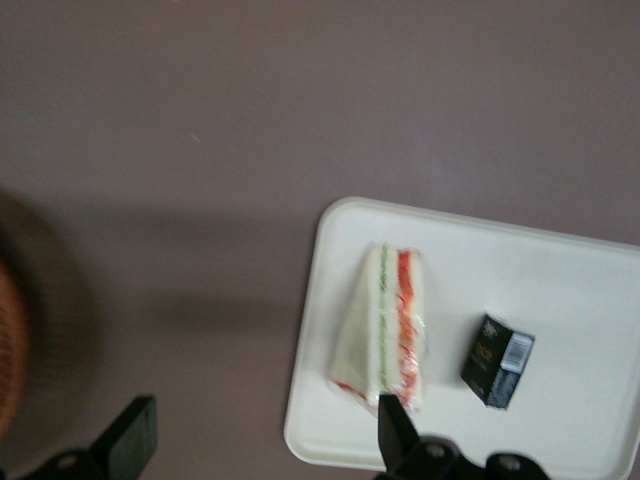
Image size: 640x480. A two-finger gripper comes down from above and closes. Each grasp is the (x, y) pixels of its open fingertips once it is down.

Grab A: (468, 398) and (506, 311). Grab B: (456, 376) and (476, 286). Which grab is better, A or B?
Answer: A

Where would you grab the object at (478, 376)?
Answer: [[473, 398], [512, 315]]

